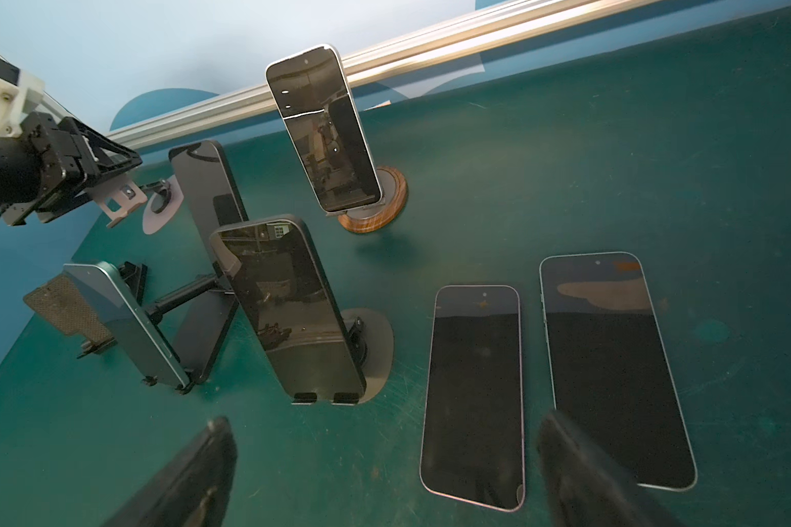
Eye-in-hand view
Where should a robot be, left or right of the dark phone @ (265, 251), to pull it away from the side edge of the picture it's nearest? right
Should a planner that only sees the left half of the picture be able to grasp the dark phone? yes
